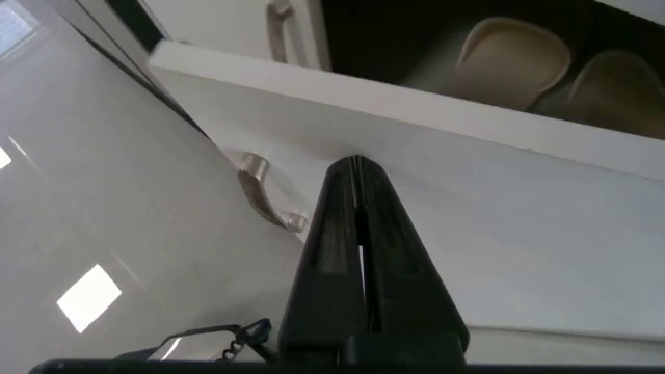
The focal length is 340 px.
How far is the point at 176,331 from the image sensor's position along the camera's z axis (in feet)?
2.862

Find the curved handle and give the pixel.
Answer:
(257, 195)

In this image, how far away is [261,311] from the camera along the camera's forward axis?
836 mm
